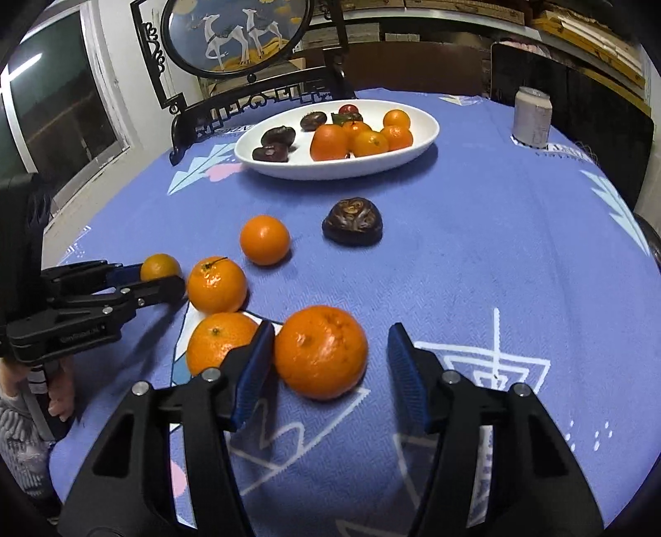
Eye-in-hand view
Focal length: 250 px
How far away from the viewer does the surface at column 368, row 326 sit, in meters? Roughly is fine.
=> Its depth is about 0.14 m.
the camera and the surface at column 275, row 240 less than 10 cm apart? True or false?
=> False.
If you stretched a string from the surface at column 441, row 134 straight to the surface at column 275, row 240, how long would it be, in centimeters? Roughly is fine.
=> That's roughly 29 cm.
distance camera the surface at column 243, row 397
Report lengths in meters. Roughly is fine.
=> I'd say 0.07 m.
